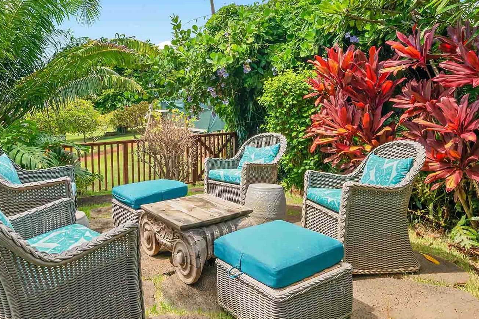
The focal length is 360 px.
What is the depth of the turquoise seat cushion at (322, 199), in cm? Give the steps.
Edges: (306, 197), (341, 200)
Real size ≈ 31.4 cm
Size in pixels = √((341 - 306)² + (200 - 197)²) = 35 px
Depth = focal length × real size / size in pixels = 360 × 31.4 / 35 = 323.0 cm
